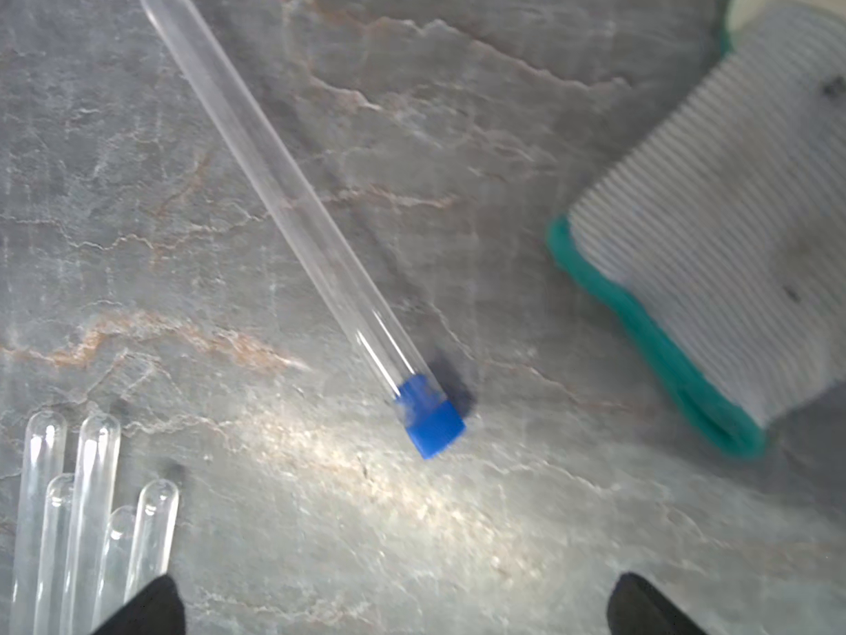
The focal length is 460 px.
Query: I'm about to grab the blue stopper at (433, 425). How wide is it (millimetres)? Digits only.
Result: 14
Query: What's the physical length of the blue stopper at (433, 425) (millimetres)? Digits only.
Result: 21
